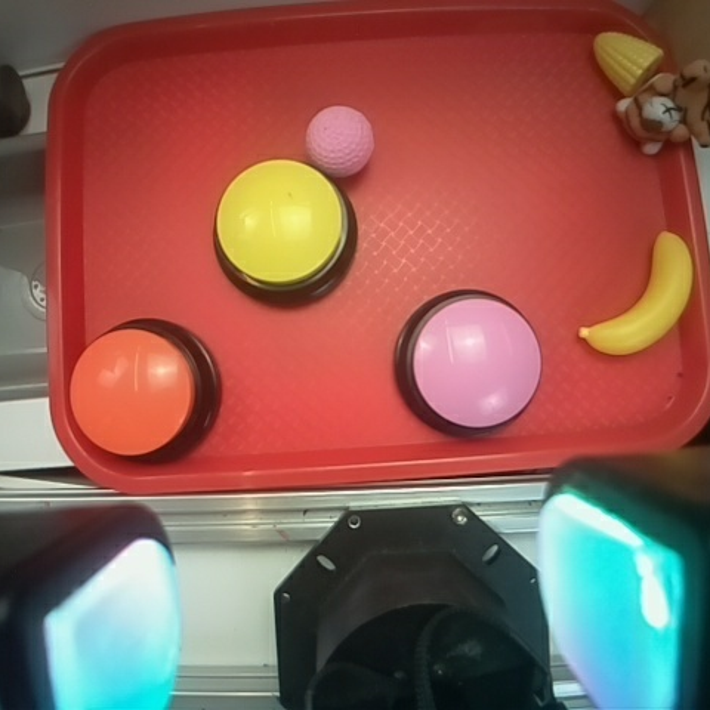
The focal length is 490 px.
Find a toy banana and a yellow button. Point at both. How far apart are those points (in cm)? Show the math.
Toy banana: pixel (644, 303), depth ~ 28.7 cm
Yellow button: pixel (283, 225), depth ~ 27.1 cm
Offset across the image ~ 21.8 cm
Depth offset = 28.7 - 27.1 = 1.6 cm
Straight-line distance = sqrt(offset across the image**2 + depth offset**2) = sqrt(21.8**2 + 1.6**2) = 21.9 cm
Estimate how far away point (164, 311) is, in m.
0.304
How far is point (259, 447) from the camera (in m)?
0.299
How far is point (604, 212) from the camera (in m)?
0.308
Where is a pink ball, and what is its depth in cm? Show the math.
Pixel: (342, 141)
Opposite edges: (324, 172), (355, 109)
Apparent size = sqrt((355 - 324)**2 + (172 - 109)**2) = 70 px
True size ~ 4.1 cm
Distance = focal length * true size / apparent size = 490 * 4.1 / 70 = 28.7 cm
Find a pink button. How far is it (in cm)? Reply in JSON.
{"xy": [477, 360], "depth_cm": 27.2}
